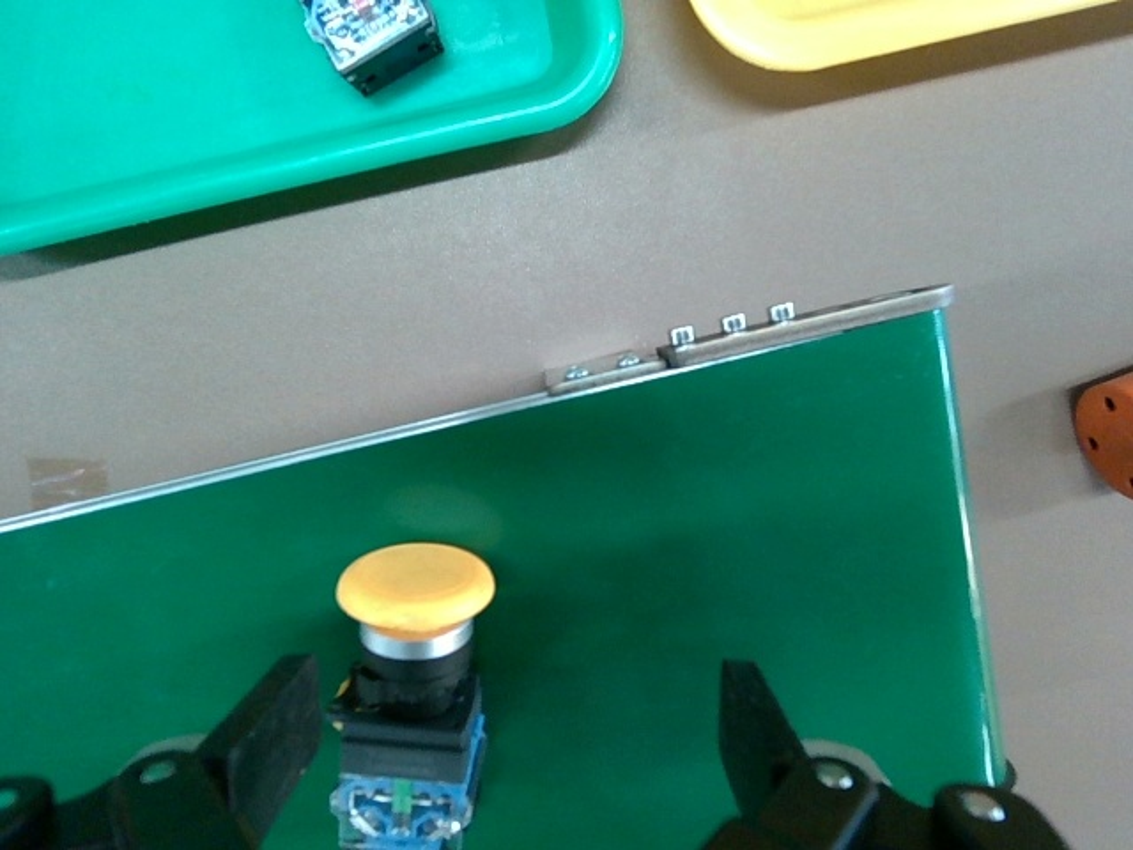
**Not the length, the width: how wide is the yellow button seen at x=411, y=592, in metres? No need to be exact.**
0.04 metres

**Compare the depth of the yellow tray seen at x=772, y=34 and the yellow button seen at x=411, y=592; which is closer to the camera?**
the yellow button

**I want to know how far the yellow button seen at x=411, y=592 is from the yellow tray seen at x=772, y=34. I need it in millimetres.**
194 millimetres

